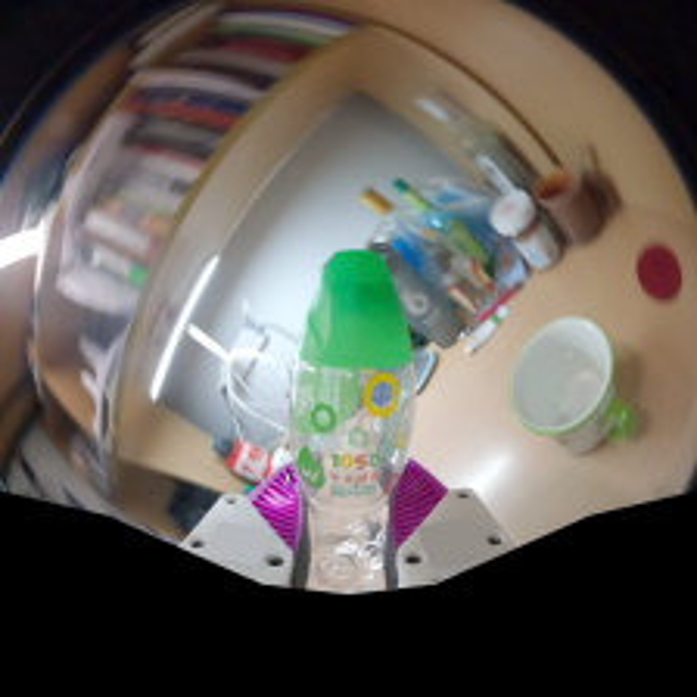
depth of the table near (x=468, y=437)
(Unit: mm) A rough figure will do. Answer: 312 mm
Depth check: which is nearer the camera, the surface at (x=262, y=294) or the single white cup near (x=564, y=381)? Answer: the single white cup near (x=564, y=381)
Estimate the true distance between the single white cup near (x=564, y=381) and the table near (x=468, y=437). (Unit: mm) A rough figure will do. Answer: 151 mm
Tell me the distance between the camera and the surface at (x=536, y=418). (Unit: mm) A rough figure will do. Answer: 176 mm
How much more remote from the camera is the surface at (x=210, y=427) than the surface at (x=191, y=508)? (Unit: mm) A rough figure will do. Answer: 214 mm
I need to know: is the surface at (x=362, y=210) nearer the camera than the surface at (x=558, y=325) is? Answer: nope
Find the distance between the surface at (x=216, y=365) and the camera. (Unit: mm) A rough figure will do. Answer: 732 mm
